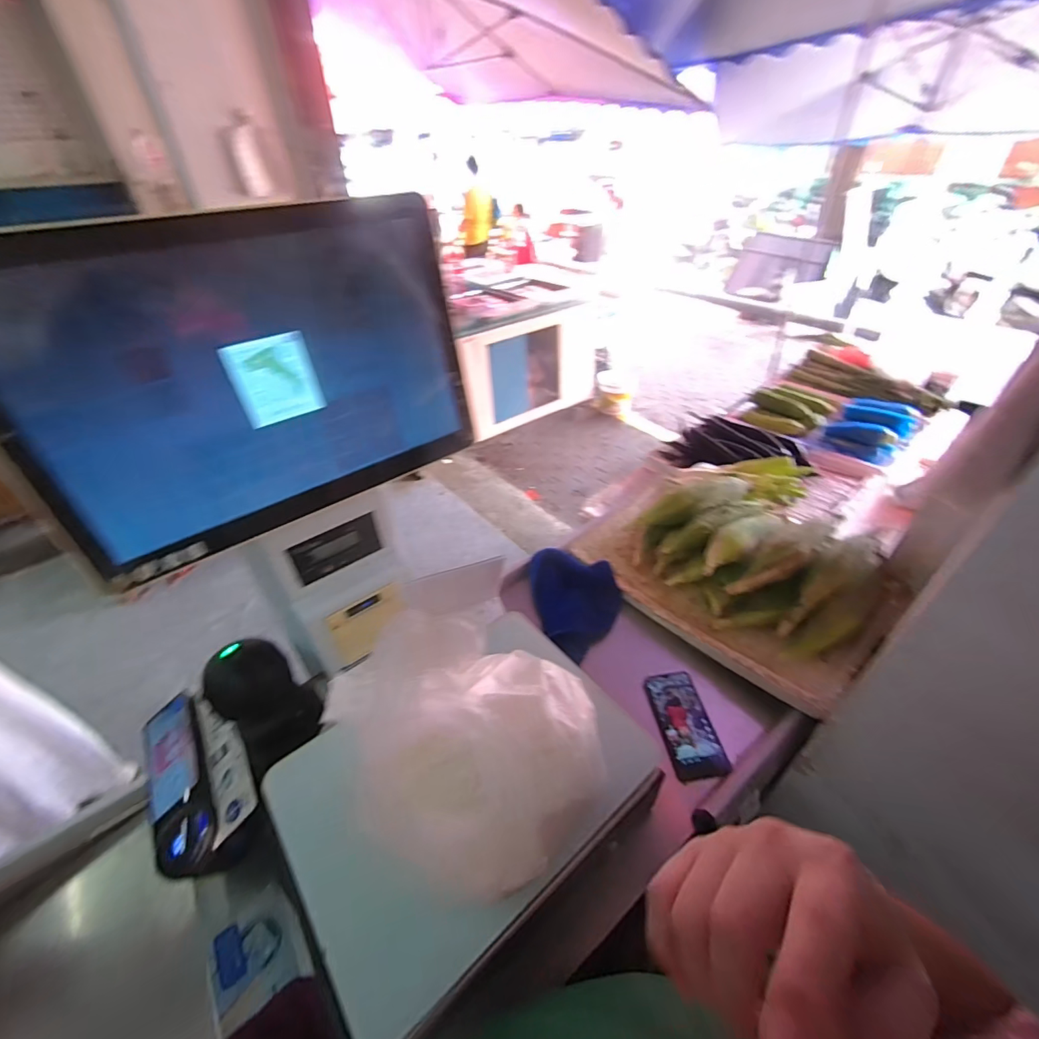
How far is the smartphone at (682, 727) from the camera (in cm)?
71.2
